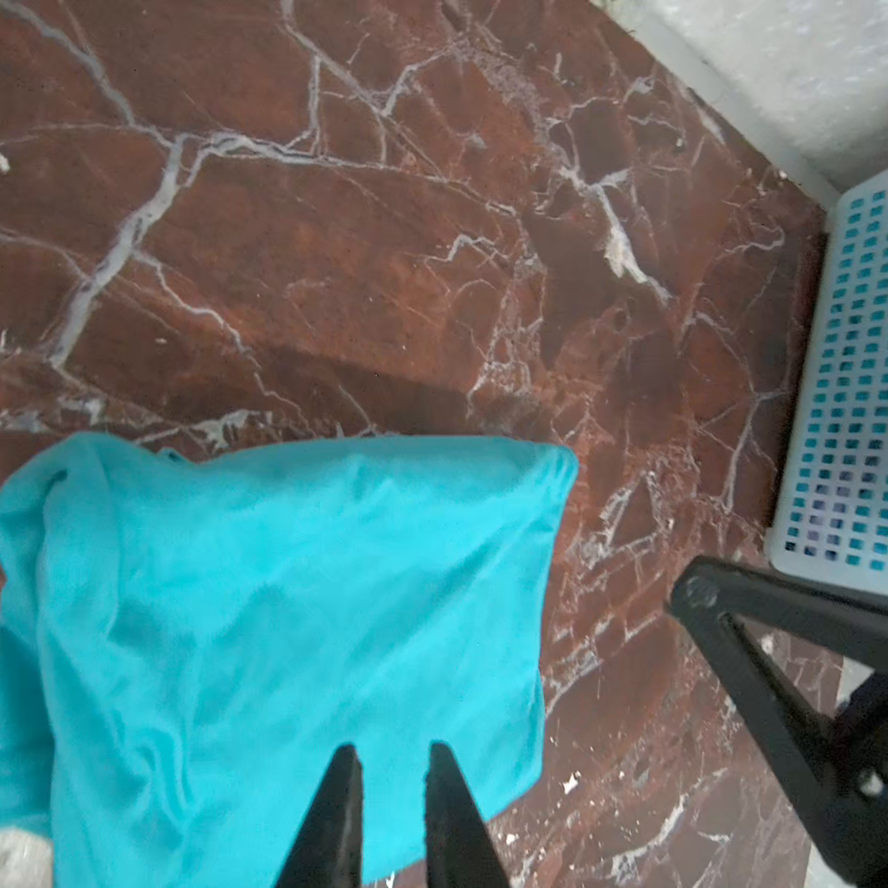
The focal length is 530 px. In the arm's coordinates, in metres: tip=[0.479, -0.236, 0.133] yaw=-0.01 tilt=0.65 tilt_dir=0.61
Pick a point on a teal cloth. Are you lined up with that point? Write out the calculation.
Teal cloth: pixel (260, 606)
Where the gripper would land, going straight down: (237, 616)
Offset right in the picture: about 0.008 m
Offset up in the picture: about 0.001 m
Picture right, in the arm's axes = (cos(yaw), sin(yaw)) = (cos(-0.01), sin(-0.01)) = (1.000, -0.010)
Picture up, in the arm's axes = (-sin(yaw), cos(yaw)) = (0.010, 1.000)
Move = offset right * picture right + offset up * picture up = 0.008 * (1.000, -0.010) + 0.001 * (0.010, 1.000) = (0.008, 0.001) m
Target = tip + move = (0.479, -0.236) + (0.008, 0.001) = (0.487, -0.235) m
Length of the move = sqrt(0.008^2 + 0.001^2) = 0.008 m
Lined up (within 0.02 m)? 0.008 < 0.02, so yes
